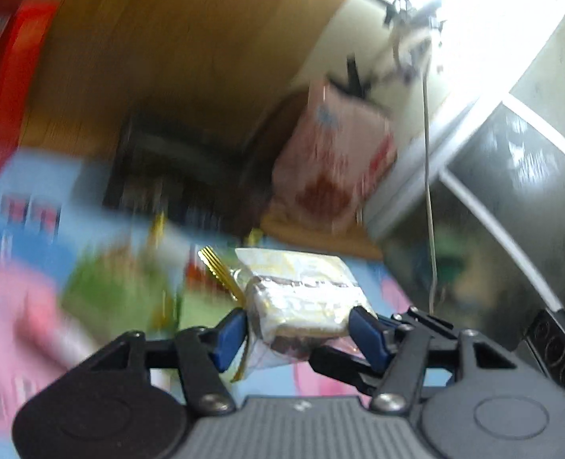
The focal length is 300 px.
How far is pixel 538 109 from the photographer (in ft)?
1.49

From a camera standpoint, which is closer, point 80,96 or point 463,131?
point 80,96

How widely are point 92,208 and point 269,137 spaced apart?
29.7 centimetres

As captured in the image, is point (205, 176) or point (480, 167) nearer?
point (205, 176)

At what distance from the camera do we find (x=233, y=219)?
352mm

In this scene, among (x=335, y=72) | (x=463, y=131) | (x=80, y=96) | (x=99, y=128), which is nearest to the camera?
(x=80, y=96)

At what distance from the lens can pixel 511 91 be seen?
503 mm

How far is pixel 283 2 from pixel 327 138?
0.22 meters

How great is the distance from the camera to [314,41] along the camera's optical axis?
364 millimetres

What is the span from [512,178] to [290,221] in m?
0.51

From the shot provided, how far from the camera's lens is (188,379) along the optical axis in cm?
6.7

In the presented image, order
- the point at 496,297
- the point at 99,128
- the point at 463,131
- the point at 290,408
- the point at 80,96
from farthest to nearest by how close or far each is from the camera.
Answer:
the point at 463,131 > the point at 496,297 > the point at 99,128 > the point at 80,96 > the point at 290,408

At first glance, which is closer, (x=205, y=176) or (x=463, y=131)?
(x=205, y=176)

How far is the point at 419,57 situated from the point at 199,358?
543mm

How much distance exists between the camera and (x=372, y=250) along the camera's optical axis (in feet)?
2.02

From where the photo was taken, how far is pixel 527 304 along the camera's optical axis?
1.511ft

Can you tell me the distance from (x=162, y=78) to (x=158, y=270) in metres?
0.26

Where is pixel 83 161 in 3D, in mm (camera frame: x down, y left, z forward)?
(-92, 265, 321)

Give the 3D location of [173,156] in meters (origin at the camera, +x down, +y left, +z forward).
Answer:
(-0.081, 0.121, 0.306)

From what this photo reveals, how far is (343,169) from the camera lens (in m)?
0.47

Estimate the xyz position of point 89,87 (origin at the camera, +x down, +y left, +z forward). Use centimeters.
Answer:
(-18.2, 24.7, 28.5)

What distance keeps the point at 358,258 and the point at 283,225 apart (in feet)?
0.58

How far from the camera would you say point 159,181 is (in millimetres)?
310
